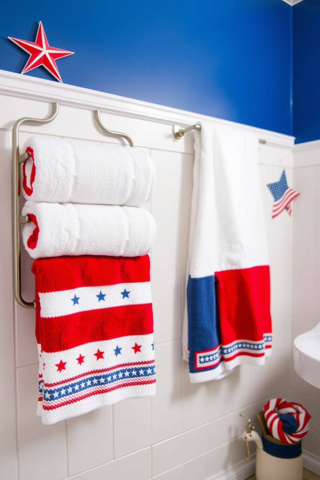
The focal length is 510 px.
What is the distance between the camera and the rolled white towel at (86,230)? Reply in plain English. Somewhere near 1.04 m.
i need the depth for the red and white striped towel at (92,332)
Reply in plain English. Its depth is about 1.09 m.
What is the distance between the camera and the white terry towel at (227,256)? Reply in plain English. Maybe 1.41 m.
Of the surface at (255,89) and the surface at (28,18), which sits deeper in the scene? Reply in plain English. The surface at (255,89) sits farther back.
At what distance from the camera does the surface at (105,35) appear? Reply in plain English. Roughly 1.24 m from the viewpoint.
